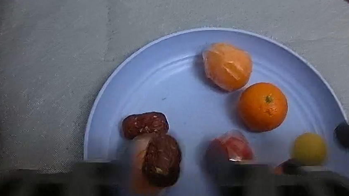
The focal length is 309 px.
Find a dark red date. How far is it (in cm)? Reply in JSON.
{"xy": [145, 126], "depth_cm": 20.8}
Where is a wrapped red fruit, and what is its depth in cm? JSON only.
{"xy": [229, 148], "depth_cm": 19.7}
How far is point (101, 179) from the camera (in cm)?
8.8
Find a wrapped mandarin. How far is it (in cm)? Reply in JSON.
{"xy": [226, 65], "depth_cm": 22.9}
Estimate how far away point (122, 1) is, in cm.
29.5
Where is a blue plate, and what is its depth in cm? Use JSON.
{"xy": [318, 77], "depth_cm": 22.9}
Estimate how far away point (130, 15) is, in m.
0.286
